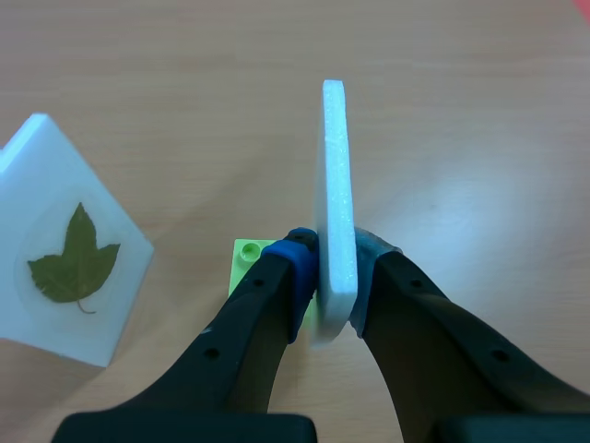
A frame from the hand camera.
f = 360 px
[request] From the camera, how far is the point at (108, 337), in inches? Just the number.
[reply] 6
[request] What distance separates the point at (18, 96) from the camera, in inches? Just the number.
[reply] 9
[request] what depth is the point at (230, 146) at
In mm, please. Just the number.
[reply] 216
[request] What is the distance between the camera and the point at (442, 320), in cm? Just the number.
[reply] 9
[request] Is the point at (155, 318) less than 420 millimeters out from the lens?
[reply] Yep.
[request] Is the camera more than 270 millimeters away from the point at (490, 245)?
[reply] Nope.
